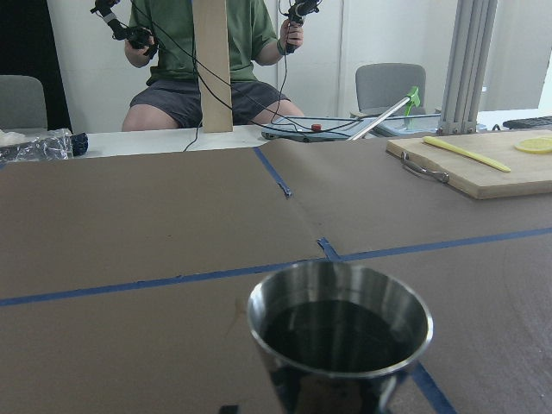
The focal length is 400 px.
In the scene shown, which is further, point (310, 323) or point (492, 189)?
point (492, 189)

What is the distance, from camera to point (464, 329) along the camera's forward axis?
0.880 ft

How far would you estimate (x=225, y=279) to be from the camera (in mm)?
327

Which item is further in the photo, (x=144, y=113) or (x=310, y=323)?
(x=144, y=113)

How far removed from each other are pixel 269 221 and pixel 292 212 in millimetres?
34

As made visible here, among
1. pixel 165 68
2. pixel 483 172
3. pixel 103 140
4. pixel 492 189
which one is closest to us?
pixel 492 189

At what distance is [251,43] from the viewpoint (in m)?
1.677

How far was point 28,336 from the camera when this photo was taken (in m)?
0.266

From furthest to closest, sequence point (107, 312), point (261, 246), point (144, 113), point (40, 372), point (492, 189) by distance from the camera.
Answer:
point (144, 113) > point (492, 189) > point (261, 246) > point (107, 312) > point (40, 372)

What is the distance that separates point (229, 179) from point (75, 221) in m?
0.201

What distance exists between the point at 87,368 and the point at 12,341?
64 mm

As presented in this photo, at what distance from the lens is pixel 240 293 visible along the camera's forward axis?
0.308 meters

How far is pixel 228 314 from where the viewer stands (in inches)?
11.23

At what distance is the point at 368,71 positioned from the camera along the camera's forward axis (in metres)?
2.327

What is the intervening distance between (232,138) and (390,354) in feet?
3.725

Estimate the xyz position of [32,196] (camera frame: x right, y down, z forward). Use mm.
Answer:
(-307, -16, 503)

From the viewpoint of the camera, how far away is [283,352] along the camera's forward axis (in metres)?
0.126

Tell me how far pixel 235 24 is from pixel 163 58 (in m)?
0.321

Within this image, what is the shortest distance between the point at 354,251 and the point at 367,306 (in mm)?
245

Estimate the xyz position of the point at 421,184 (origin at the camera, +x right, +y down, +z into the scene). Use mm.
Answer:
(191, -33, 528)

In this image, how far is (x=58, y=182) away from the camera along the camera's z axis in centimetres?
55.0

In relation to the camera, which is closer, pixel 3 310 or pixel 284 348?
pixel 284 348

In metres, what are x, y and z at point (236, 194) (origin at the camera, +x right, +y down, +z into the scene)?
(-0.049, -0.018, 0.499)
